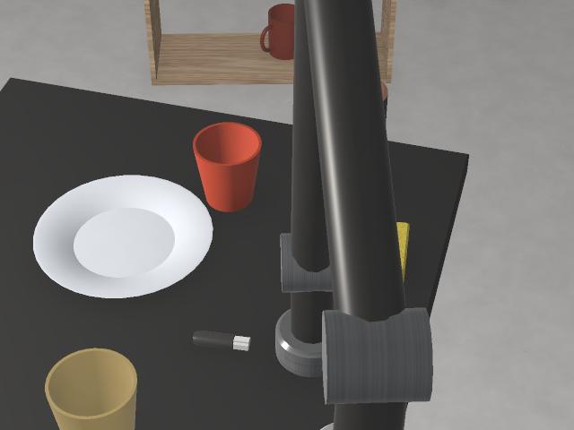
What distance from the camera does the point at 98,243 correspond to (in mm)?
1307

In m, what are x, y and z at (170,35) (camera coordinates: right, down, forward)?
(-0.285, -0.441, 3.032)

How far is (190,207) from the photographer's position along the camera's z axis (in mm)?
1334

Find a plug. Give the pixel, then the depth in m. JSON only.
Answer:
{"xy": [221, 340], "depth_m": 1.195}

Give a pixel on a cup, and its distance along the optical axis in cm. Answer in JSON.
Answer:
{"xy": [228, 179], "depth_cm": 130.7}

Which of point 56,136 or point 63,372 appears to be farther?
point 56,136

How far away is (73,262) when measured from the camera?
128.3cm

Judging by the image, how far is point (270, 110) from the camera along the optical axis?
9.281 ft

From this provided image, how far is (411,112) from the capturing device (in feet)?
9.260

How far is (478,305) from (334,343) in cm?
174.0

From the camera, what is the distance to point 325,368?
2.276 feet

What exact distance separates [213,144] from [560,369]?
44.73 inches

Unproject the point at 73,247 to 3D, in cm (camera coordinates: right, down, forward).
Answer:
(-22.5, 3.4, 130.2)

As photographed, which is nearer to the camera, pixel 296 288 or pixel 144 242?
pixel 296 288

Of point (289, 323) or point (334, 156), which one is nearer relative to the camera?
point (334, 156)

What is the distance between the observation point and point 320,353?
1.154 metres

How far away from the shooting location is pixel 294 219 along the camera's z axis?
1037mm

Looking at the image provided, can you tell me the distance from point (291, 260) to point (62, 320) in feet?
0.903

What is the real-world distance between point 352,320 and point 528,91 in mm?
2282
